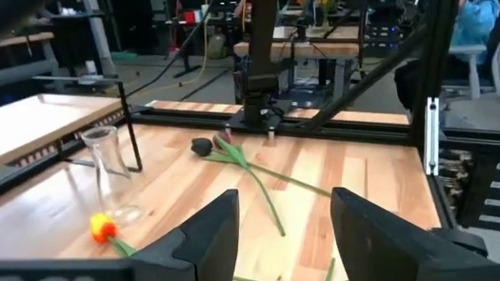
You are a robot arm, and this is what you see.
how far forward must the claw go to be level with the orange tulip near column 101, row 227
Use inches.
Around 10.1 inches to go.
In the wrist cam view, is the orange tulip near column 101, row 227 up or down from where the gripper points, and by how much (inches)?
Shift 7.3 inches down to line up.
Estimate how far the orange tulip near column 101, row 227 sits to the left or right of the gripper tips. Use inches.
My estimate is 8.9 inches left.
